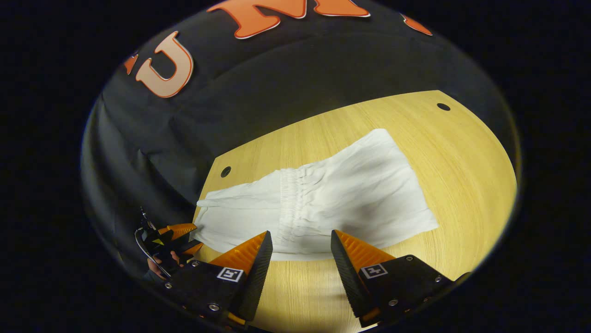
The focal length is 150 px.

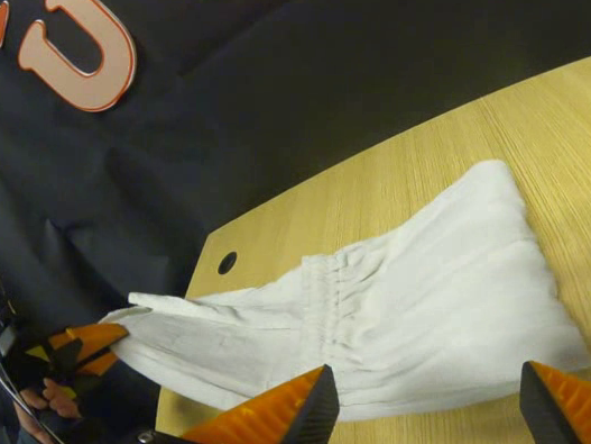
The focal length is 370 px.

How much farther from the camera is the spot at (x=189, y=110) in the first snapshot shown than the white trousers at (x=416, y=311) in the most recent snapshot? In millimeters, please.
106 millimetres
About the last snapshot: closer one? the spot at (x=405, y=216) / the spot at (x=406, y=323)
the spot at (x=406, y=323)
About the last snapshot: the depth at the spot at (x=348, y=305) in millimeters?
363 millimetres
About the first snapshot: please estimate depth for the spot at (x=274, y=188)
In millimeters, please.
361 millimetres
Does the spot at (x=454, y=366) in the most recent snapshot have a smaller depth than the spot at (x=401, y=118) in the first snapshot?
yes
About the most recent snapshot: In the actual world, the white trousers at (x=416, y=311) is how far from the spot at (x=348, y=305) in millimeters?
93 millimetres
